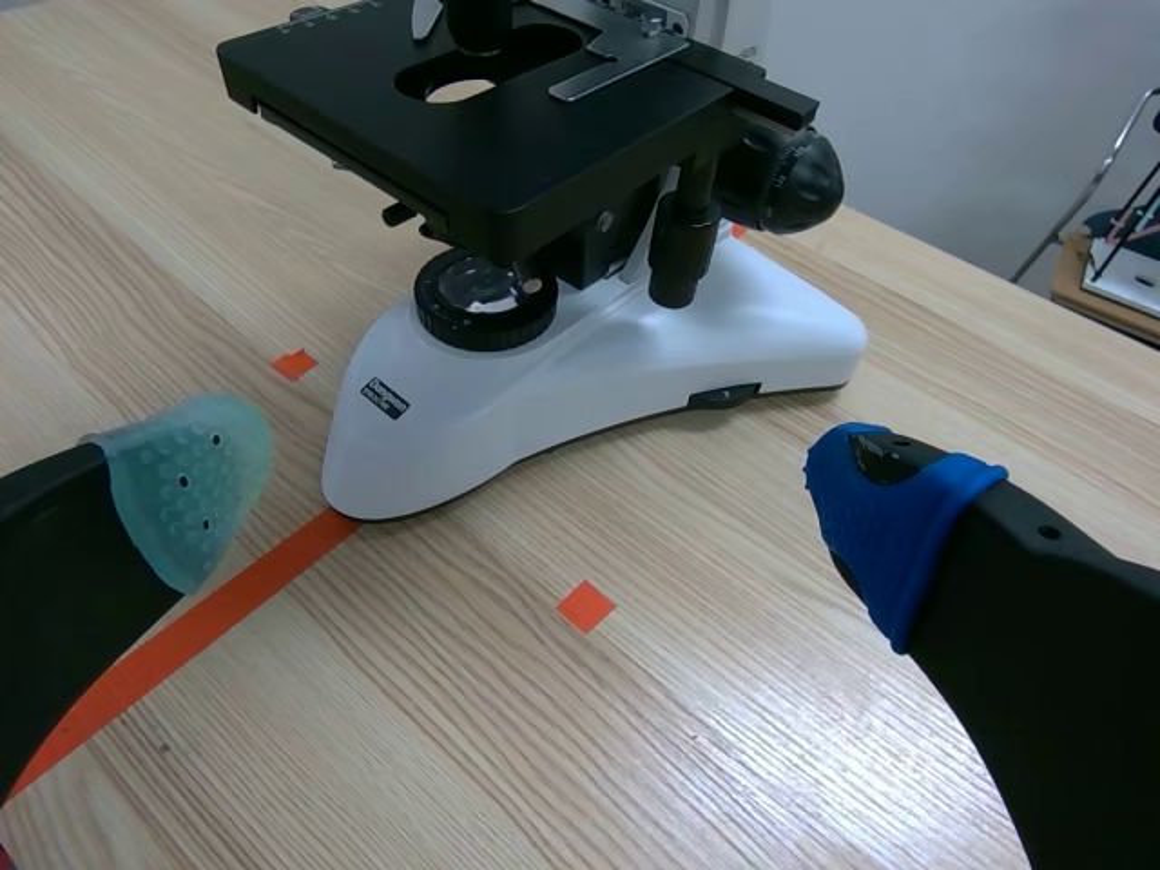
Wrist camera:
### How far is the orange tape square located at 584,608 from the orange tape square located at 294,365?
0.217 meters

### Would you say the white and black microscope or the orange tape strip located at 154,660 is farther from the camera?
the orange tape strip

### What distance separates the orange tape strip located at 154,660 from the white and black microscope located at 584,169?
0.260 meters

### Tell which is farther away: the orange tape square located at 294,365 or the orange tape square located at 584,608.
the orange tape square located at 294,365

